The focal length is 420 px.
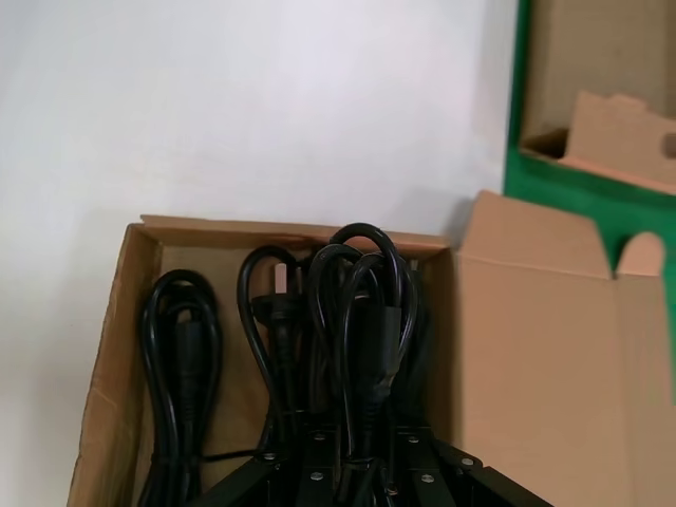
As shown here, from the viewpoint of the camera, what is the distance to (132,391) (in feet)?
0.758

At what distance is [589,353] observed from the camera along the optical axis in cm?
30.8

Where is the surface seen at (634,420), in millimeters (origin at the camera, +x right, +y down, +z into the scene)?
(230, 129, 320)

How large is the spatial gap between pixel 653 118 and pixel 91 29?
39.6 cm

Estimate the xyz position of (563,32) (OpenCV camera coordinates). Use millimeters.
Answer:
(196, -197, 360)

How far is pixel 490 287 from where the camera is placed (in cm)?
26.2

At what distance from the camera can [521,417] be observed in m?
0.257

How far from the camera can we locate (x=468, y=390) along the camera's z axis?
238mm

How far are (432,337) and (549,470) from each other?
11.6cm

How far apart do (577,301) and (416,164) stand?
0.521ft

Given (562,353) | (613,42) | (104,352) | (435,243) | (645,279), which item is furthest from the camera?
(613,42)

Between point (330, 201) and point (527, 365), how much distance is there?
172mm

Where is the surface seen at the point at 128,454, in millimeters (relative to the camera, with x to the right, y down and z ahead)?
(-118, 111, 228)

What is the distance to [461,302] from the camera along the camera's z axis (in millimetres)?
247

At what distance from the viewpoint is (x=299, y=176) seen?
28.9cm

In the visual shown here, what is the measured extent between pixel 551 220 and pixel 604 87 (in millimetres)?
157

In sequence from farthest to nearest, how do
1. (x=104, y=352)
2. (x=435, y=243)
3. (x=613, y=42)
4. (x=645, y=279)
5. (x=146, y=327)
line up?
(x=613, y=42) → (x=645, y=279) → (x=435, y=243) → (x=146, y=327) → (x=104, y=352)

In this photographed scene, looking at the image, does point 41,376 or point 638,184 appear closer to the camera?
point 41,376

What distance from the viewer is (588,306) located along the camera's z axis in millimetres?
316

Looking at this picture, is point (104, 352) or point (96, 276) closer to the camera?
point (104, 352)

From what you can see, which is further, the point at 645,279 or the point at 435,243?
the point at 645,279

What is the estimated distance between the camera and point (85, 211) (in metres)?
0.256

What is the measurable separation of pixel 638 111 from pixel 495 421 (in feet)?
0.790
